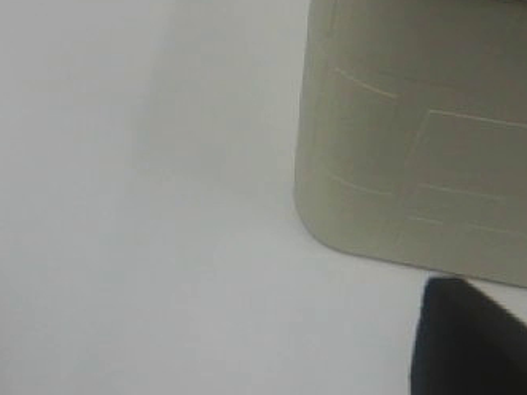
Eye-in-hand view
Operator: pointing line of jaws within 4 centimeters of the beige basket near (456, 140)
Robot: No
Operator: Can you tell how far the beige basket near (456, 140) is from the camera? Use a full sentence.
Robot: The photo places the beige basket near (456, 140) at a depth of 30.5 centimeters.
